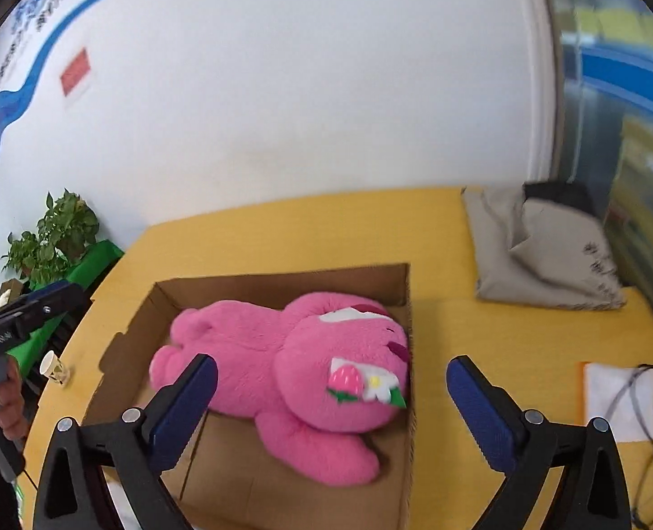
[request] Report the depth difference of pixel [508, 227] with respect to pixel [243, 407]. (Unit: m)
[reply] Approx. 0.177 m
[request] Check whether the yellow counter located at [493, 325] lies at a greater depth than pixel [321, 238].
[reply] No
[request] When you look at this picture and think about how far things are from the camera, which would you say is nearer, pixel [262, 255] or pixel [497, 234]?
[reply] Pixel [497, 234]
